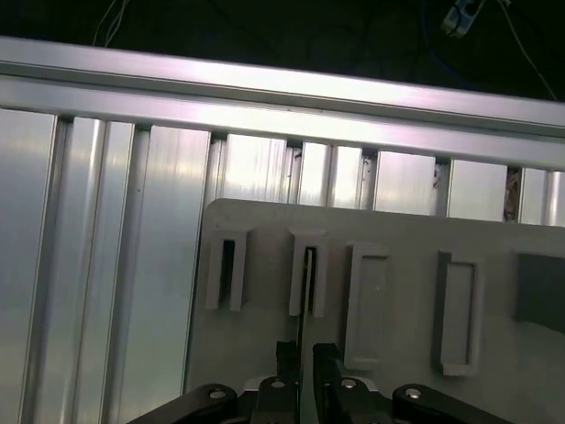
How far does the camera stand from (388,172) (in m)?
0.19

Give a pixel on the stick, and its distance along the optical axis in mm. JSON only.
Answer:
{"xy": [306, 279], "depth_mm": 169}

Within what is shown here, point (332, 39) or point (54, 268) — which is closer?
point (54, 268)

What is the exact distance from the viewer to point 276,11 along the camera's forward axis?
1.04 metres

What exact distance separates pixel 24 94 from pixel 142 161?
0.07 m

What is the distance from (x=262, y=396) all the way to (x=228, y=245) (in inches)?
3.25

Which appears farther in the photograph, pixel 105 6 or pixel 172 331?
pixel 105 6

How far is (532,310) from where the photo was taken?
173 mm

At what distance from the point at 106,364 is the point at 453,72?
1151 millimetres

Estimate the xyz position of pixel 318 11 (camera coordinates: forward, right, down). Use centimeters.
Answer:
(104.2, 10.4, -57.5)

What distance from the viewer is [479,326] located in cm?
17.3

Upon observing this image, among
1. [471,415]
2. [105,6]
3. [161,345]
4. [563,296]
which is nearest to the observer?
[471,415]

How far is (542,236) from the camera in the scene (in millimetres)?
188

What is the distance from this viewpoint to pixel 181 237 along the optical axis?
18.8 centimetres

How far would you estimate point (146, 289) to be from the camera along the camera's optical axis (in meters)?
0.19

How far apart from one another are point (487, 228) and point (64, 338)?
0.23 meters

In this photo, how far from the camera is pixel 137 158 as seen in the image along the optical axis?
191 mm

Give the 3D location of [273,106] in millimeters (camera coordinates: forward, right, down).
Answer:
(195, -5, -56)
